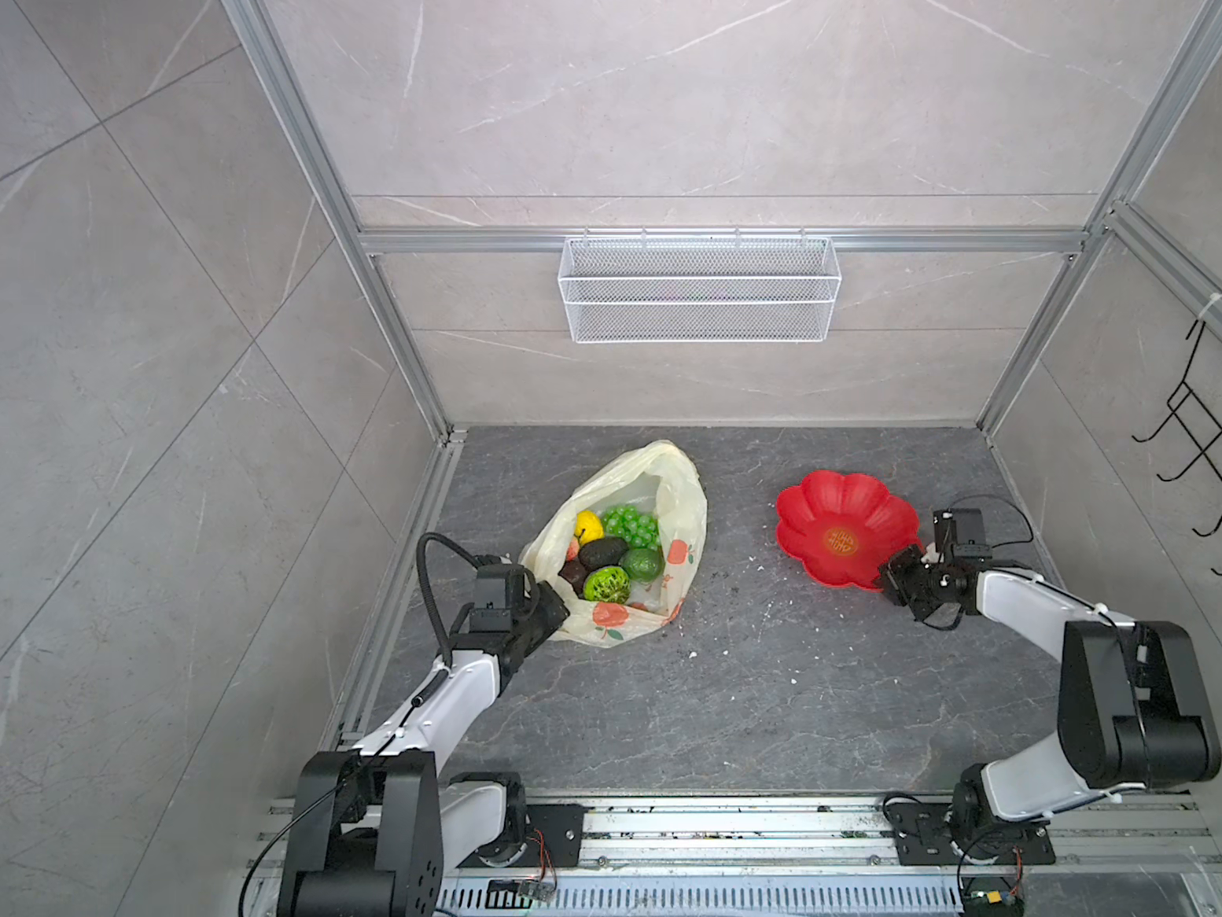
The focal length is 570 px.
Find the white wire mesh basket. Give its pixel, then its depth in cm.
(622, 288), 91.8 cm
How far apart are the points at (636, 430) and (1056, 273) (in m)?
0.829
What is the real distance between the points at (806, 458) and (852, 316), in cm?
29.3
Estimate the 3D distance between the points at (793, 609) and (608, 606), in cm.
30.8
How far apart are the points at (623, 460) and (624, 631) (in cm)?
27.6
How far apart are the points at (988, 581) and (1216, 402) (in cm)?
41.9
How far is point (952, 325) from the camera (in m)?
1.087
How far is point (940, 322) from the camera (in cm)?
107.5
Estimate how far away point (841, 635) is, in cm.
93.3
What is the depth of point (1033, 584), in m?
0.609
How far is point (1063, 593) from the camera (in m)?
0.587
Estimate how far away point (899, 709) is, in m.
0.861
